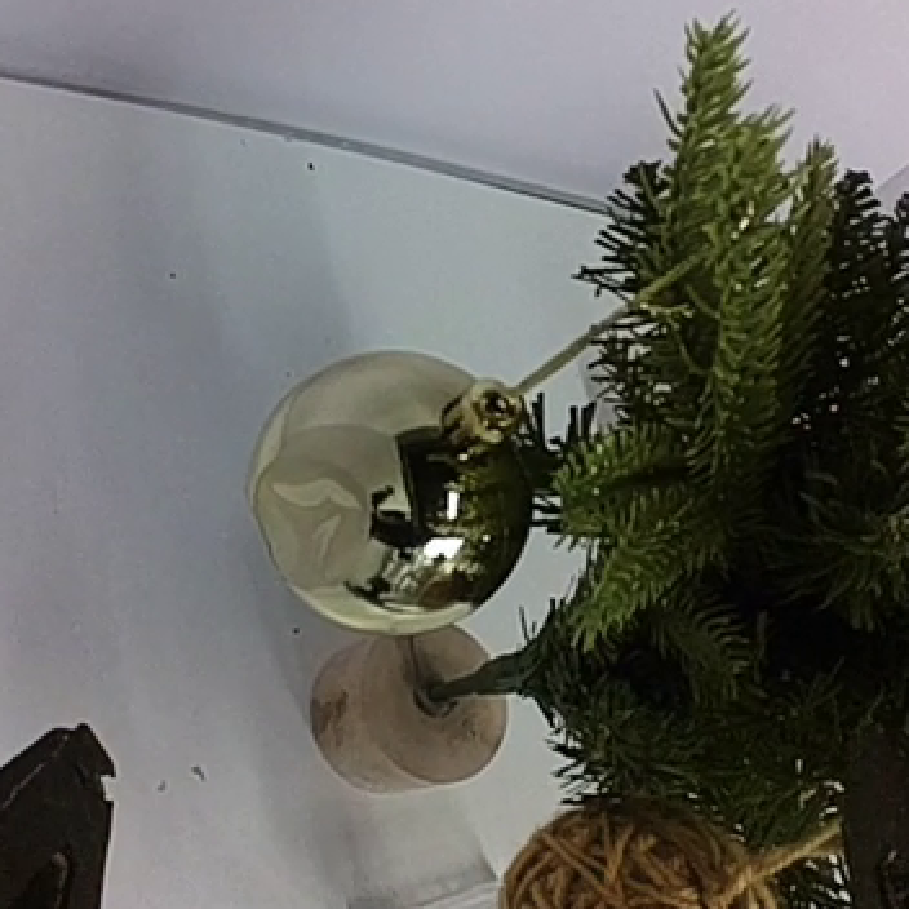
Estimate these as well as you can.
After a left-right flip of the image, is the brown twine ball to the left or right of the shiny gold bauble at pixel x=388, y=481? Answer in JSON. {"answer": "left"}
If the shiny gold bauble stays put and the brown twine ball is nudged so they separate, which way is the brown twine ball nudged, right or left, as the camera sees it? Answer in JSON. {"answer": "right"}
